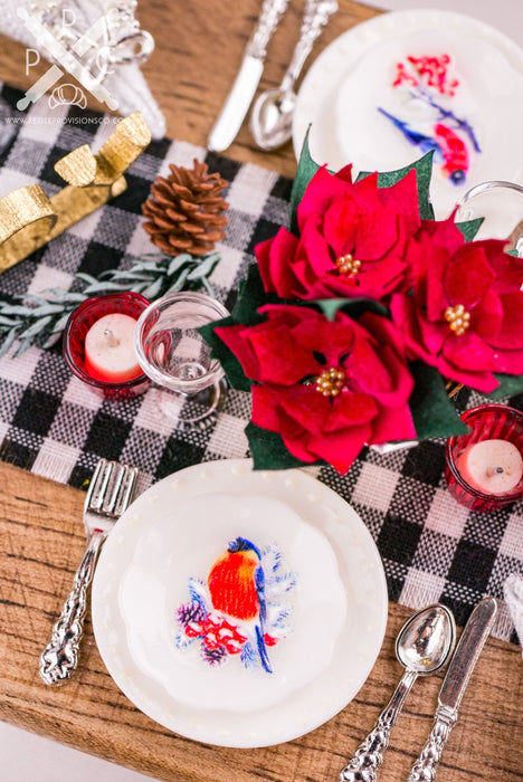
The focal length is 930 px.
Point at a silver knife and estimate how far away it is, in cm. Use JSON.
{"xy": [454, 689], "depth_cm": 8.0}
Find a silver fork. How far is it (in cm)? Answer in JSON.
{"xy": [96, 531], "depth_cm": 8.2}
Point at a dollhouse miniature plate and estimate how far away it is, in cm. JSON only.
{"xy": [239, 604], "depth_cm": 7.7}
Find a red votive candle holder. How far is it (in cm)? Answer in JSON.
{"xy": [106, 344], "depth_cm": 8.0}
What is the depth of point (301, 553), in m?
0.077
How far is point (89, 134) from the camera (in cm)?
8.9
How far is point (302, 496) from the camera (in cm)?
8.0
